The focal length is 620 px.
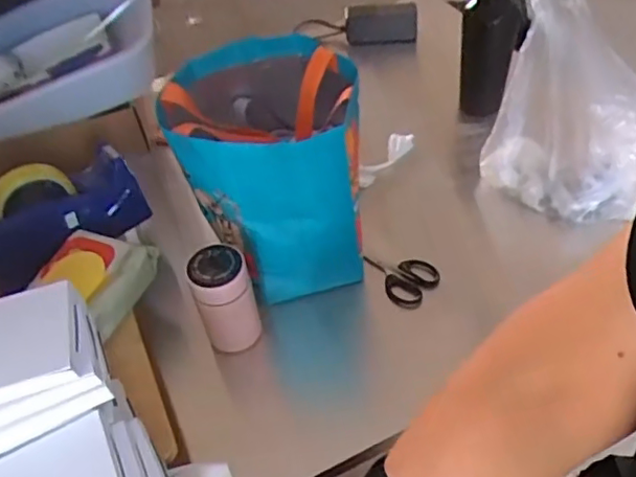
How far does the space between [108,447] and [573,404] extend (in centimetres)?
34.3

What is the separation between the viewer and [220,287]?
64.3 cm

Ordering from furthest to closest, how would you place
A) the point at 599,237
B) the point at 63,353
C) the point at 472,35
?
1. the point at 472,35
2. the point at 599,237
3. the point at 63,353

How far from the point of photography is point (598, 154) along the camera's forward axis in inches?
30.70

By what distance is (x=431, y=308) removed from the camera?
786 mm

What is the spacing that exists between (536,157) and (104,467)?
679 mm

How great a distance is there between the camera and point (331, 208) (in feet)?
2.225

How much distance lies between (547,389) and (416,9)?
1.065 meters

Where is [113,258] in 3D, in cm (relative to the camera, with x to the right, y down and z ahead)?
(-23.7, 2.4, 72.0)

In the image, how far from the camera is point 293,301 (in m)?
0.773

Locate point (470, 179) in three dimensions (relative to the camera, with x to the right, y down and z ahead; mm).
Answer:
(227, -88, 924)

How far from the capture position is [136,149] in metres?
0.922

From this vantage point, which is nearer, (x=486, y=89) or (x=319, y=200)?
(x=319, y=200)

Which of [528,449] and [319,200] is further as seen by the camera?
[319,200]

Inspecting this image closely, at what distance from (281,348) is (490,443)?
45.2 centimetres

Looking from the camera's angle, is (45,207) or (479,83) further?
(479,83)

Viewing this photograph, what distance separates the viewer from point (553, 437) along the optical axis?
1.113 ft

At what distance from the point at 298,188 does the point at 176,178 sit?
0.371 m

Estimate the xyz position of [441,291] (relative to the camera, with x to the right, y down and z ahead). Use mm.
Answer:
(157, 67, 784)

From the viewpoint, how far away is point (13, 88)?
921 millimetres

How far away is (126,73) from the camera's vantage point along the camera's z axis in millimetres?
857

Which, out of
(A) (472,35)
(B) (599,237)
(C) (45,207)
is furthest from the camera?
(A) (472,35)

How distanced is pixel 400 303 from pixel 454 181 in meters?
0.226
